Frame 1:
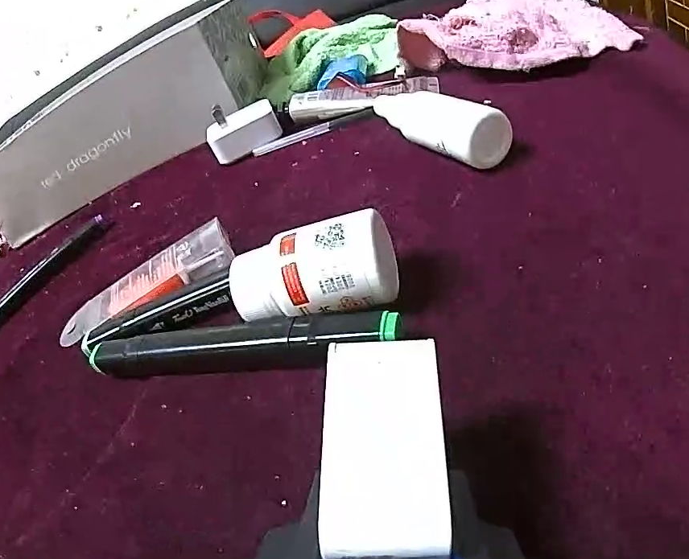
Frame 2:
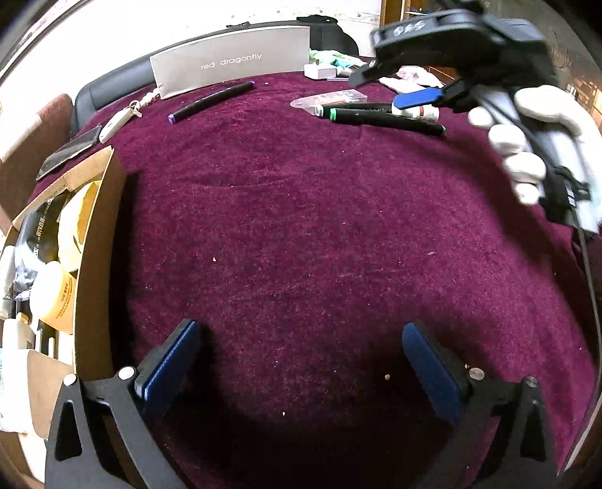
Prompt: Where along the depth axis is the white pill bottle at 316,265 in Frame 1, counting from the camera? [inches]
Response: approximately 6.4 inches

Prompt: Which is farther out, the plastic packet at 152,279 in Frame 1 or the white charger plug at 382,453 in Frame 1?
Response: the plastic packet

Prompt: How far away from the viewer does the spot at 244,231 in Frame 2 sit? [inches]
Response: approximately 5.6 inches

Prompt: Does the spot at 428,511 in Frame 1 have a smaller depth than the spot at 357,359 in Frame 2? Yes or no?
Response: yes

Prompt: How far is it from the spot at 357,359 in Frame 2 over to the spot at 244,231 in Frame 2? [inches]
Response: approximately 3.8 inches

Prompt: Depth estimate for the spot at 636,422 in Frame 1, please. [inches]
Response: approximately 4.4 inches

